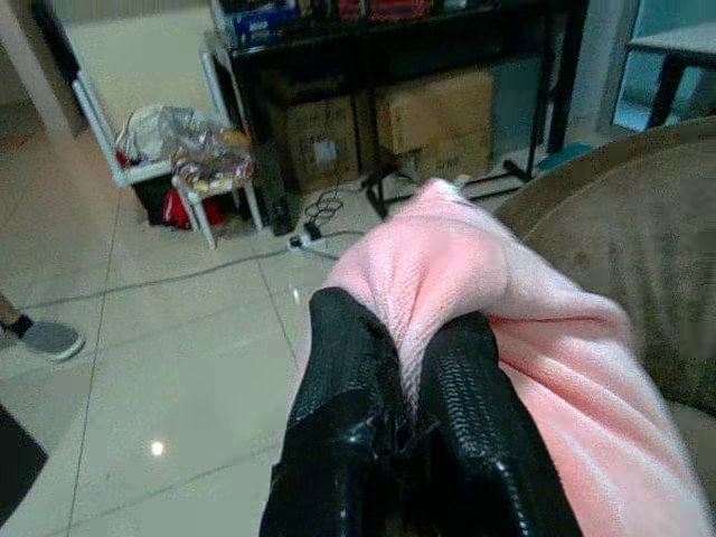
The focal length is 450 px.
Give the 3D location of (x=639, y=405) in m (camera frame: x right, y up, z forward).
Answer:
(0.071, -0.035, 0.115)

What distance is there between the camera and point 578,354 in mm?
115

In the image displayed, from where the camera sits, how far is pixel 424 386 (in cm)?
6.7

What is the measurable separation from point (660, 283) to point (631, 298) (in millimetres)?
36

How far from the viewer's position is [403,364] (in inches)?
2.90

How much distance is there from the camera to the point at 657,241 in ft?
1.783

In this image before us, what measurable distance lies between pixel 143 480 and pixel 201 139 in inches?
41.97

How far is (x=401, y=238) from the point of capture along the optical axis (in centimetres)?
8.8

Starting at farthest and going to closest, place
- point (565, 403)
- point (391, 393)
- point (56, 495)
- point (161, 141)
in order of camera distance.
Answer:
point (161, 141), point (56, 495), point (565, 403), point (391, 393)

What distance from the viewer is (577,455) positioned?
10.2 centimetres

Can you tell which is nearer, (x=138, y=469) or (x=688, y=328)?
(x=688, y=328)

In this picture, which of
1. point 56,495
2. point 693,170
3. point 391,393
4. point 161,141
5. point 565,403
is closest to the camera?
point 391,393

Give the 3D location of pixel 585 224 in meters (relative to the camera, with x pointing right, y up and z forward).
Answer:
(0.277, 0.052, 0.555)

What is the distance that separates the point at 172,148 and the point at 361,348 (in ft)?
5.923

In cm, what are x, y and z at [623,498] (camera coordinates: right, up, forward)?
(5.8, -5.1, 10.0)

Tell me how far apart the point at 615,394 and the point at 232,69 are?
157.2 cm

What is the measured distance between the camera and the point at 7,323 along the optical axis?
140.6 cm

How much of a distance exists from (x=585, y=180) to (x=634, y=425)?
534 mm

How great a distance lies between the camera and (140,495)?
3.322ft

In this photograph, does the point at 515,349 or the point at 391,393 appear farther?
the point at 515,349

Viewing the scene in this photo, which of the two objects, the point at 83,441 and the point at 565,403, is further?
the point at 83,441

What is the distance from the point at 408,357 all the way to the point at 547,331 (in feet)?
0.190

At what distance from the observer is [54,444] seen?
45.22 inches
